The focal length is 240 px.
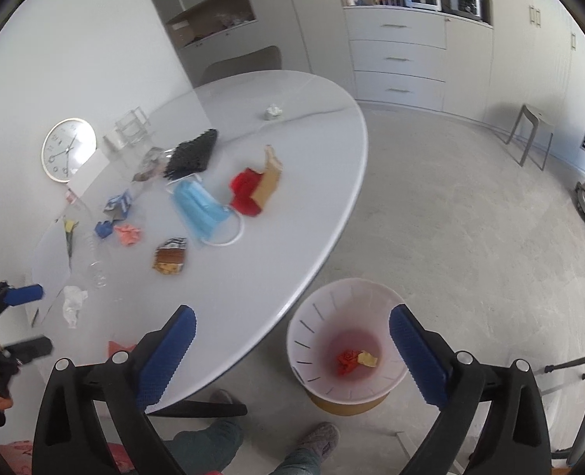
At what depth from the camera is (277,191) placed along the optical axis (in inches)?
13.69

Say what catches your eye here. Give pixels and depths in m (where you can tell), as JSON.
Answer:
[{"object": "clock", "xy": [68, 148]}, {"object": "white bin", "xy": [347, 338], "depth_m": 0.613}]

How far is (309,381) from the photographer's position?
406mm

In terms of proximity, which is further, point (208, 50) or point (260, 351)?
point (208, 50)

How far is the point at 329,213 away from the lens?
301 mm

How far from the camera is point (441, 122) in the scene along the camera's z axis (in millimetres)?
1542

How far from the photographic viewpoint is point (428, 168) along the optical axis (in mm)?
1293

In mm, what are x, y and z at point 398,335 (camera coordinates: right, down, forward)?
(48, 44, 93)

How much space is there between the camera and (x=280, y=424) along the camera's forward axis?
28.94 inches

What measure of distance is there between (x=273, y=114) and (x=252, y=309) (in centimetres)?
41.6

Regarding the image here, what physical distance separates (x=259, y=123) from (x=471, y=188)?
1.328 m

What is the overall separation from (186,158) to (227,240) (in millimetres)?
237

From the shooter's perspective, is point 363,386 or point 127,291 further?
point 363,386

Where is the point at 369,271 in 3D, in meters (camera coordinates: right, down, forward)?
(0.346, 0.154, 1.028)

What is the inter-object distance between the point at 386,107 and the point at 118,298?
2256 mm

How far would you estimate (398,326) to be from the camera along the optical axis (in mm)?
95

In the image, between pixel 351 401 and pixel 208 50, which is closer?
pixel 351 401

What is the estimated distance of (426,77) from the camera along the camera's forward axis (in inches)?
54.97
